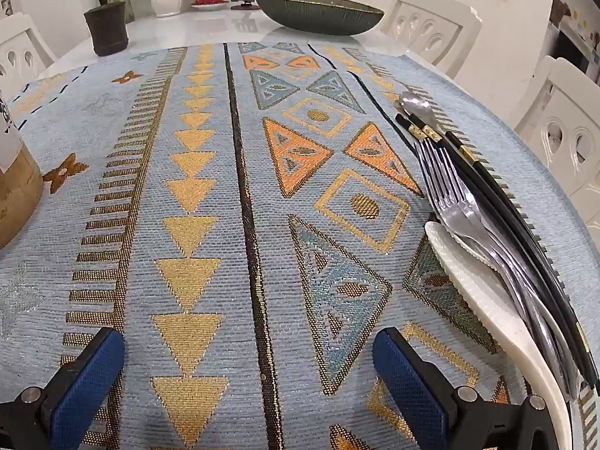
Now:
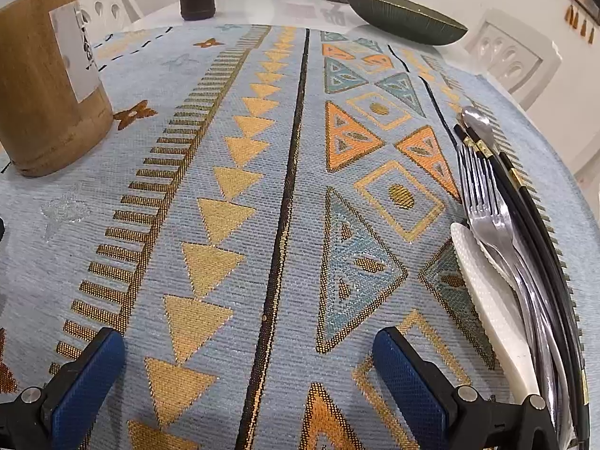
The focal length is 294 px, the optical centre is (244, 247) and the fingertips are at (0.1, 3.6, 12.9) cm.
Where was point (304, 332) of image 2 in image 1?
[307, 379]
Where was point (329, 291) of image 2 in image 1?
[320, 330]
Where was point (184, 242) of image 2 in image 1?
[155, 315]
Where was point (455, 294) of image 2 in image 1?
[442, 293]
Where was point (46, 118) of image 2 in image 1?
out of view
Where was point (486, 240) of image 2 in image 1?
[459, 231]
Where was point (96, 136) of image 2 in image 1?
[29, 206]
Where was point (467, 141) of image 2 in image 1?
[412, 129]
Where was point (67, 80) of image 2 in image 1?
out of view
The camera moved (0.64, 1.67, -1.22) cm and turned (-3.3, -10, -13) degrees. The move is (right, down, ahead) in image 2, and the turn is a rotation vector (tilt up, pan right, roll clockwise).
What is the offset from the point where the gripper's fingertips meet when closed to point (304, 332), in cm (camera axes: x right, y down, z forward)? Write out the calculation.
Match in image 1: (307, 379)
Lens distortion: too large to triangulate
Depth by eye ≈ 11.2 cm
Right of the camera ≈ 2.4 cm
Down from the camera ≈ 3.4 cm
From the fingertips = (right, down, depth) - fingertips = (2.4, 3.4, 11.2) - (0.1, 3.6, 12.9) = (2.3, -0.2, -1.7) cm
Between the fingers? maybe
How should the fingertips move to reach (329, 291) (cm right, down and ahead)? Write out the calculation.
Match in image 1: (320, 330)
Lens distortion: small
Corrected for the turn = (320, 330) rotated by (3.3, 10, 13) degrees = (355, 338)
Parallax in y = 338 - 291 = 47 px
Pixels from centre = 338 - 247 = 91 px
Depth = (focal length · move down - pixels from centre · move ahead) / parallax = (294 · 1.67 - 91 · (-1.22)) / 47 = (490.98 - (-111.02)) / 47 = 602 / 47 = 12.8 cm
Right of the camera = (x - centre x) · depth / focal length = (329 - 244) · 12.8 / 294 = 3.7 cm
Down from the camera = (y - centre y) · depth / focal length = (291 - 247) · 12.8 / 294 = 1.9 cm
From the fingertips = (right, down, depth) - fingertips = (3.7, 1.9, 12.8) - (0.1, 3.6, 12.9) = (3.6, -1.7, -0.1) cm
Between the fingers? maybe
